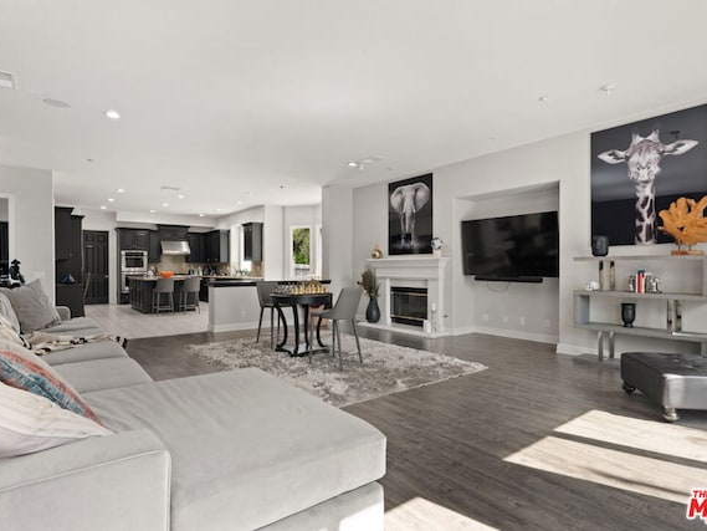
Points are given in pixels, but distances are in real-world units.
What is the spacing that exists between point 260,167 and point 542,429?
568cm

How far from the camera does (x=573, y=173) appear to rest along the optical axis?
17.3 ft

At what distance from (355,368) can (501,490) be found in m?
2.53

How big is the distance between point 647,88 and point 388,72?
261 cm

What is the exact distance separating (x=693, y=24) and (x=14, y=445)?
4400 millimetres

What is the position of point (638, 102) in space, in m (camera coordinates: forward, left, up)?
(4.33, -3.00, 1.72)

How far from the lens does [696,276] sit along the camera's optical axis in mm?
4369

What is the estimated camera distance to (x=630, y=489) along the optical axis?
2090 millimetres

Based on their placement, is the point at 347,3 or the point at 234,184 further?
the point at 234,184

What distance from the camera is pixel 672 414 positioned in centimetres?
300

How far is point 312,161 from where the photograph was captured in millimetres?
6505

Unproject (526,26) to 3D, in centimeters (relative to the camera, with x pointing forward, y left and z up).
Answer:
(291, -123, 170)

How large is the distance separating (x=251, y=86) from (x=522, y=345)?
4.89 m

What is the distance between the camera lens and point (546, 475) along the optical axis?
7.27ft

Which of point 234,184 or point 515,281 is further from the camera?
point 234,184

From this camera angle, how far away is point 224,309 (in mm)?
7217

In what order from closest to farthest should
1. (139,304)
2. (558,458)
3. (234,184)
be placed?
(558,458), (234,184), (139,304)

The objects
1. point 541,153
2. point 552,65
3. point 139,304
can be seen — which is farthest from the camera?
point 139,304

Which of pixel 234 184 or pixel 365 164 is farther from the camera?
pixel 234 184

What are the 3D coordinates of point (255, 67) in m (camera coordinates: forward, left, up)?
(3.45, 0.84, 1.68)

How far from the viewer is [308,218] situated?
11283 mm

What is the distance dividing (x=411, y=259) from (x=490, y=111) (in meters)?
3.19

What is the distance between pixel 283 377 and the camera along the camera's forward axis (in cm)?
413
